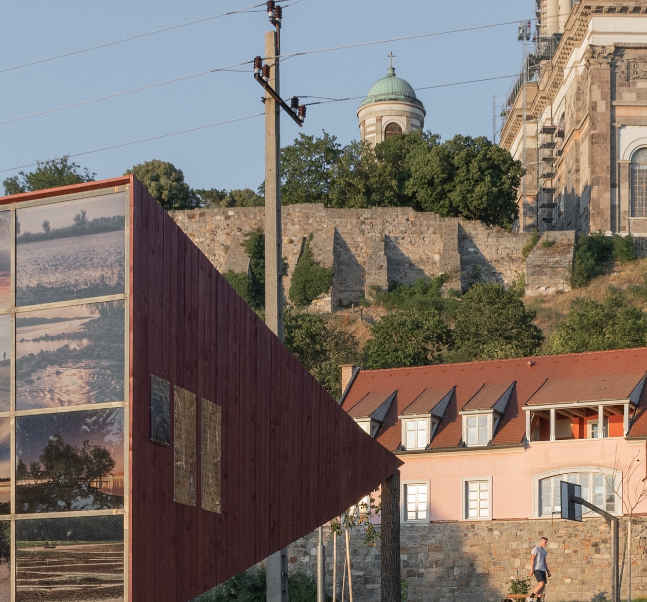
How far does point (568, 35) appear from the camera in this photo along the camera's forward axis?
257 ft

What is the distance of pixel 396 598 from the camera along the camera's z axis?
25.8 metres

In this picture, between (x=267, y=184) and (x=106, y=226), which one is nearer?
(x=106, y=226)

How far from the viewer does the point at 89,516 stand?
631 inches

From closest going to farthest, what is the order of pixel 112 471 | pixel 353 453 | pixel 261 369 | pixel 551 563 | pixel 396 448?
1. pixel 112 471
2. pixel 261 369
3. pixel 353 453
4. pixel 551 563
5. pixel 396 448

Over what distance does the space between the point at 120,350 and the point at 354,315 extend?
2286 inches

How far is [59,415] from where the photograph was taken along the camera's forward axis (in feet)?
53.3

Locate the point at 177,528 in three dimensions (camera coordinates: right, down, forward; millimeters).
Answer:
(-1777, 2768, 17018)

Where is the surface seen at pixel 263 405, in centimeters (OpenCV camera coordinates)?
(-88, 153, 2042)

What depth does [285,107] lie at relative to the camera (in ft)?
82.0

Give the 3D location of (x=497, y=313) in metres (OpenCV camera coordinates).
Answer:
(8.06, 0.57, 64.49)

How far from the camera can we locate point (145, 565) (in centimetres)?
1607

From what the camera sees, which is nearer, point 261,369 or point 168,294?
point 168,294

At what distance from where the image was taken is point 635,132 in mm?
74773

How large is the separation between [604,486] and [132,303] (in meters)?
28.6

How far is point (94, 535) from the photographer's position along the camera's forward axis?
52.5 ft

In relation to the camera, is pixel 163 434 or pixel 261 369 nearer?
pixel 163 434

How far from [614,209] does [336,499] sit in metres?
53.6

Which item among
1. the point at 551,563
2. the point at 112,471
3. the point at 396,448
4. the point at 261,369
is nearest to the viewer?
the point at 112,471

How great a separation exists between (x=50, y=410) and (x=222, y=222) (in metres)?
63.1

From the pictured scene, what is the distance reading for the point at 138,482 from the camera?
15.9 metres

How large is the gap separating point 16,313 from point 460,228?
62525mm

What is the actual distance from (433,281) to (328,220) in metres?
6.81
